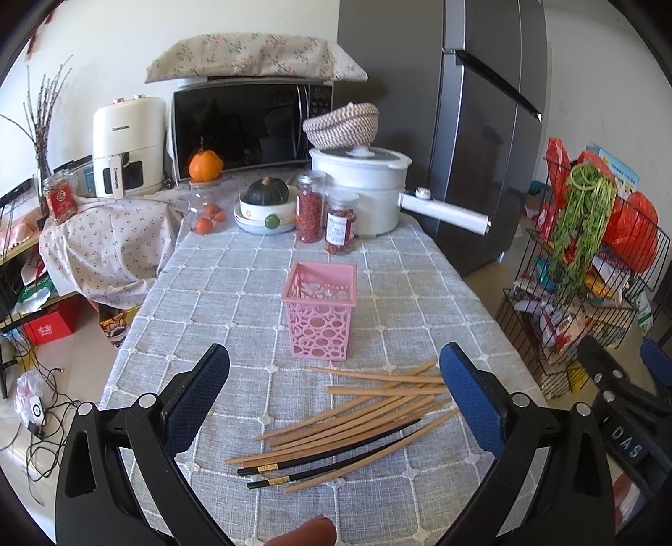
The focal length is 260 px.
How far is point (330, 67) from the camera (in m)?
0.549
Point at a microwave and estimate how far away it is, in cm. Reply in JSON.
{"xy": [248, 126], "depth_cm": 56.9}
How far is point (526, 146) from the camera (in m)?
0.790
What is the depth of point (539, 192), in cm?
180.9
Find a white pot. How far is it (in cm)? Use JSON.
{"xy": [366, 189], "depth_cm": 49.9}
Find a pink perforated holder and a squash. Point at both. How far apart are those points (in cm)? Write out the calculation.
Pink perforated holder: pixel (321, 313), depth: about 26.8 cm
Squash: pixel (266, 192), depth: about 54.2 cm
Difference in the image plane: about 26.3 cm
Depth difference = 54.2 - 26.8 = 27.4 cm
Distance = sqrt(difference in the image plane^2 + depth difference^2) = sqrt(26.3^2 + 27.4^2) = 38.0 cm
